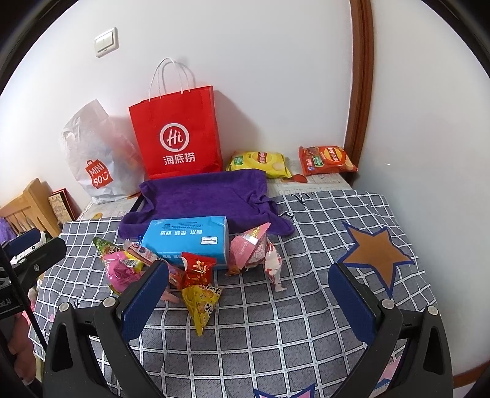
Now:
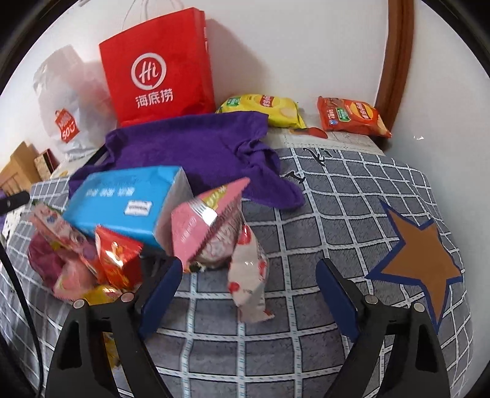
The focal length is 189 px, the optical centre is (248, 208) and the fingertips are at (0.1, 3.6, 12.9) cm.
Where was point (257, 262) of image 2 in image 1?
[278, 259]
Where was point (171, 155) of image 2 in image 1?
[202, 204]
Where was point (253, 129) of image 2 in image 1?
[257, 184]
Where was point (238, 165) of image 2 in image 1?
[250, 210]
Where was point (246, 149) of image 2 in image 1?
[257, 201]
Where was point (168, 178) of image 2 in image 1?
[220, 223]
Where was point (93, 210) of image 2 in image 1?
[172, 243]
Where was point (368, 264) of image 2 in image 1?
[334, 258]
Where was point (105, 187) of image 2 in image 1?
[177, 230]
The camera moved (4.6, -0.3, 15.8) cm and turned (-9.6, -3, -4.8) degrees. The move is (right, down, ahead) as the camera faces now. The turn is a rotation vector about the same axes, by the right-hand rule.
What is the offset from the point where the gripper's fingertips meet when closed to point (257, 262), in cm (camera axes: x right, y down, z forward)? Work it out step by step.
Same point in image 1: (278, 259)
Lens distortion: small
Corrected for the turn = (278, 259) rotated by (9.6, 3, 4.8) degrees = (284, 229)
Shift in y = 229 - 262 = -33 px
Pixels from centre = 229 - 208 = 21 px
Depth = (focal length · move down - pixels from centre · move ahead) / shift = (189 · (-0.3) - 21 · 15.8) / (-33) = (-56.7 - 331.8) / (-33) = -388.5 / (-33) = 11.8 cm
Right of the camera = (x - centre x) · depth / focal length = (257 - 248) · 11.8 / 189 = 0.6 cm
Down from the camera = (y - centre y) · depth / focal length = (262 - 208) · 11.8 / 189 = 3.4 cm
From the fingertips = (right, down, depth) - fingertips = (0.6, 3.4, 11.8) - (0.1, 3.6, 12.9) = (0.5, -0.2, -1.1) cm
If I closed now, would that point be between the fingertips? yes
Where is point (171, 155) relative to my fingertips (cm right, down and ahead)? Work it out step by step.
Same point in image 1: (202, 204)
Lens distortion: too large to triangulate
Depth ≈ 29.6 cm
Right of the camera ≈ -13.3 cm
Down from the camera ≈ -9.0 cm
From the fingertips = (right, down, depth) - fingertips = (-13.3, -9.0, 29.6) - (0.1, 3.6, 12.9) = (-13.4, -12.6, 16.7) cm
If I closed now, would that point be between the fingertips? no
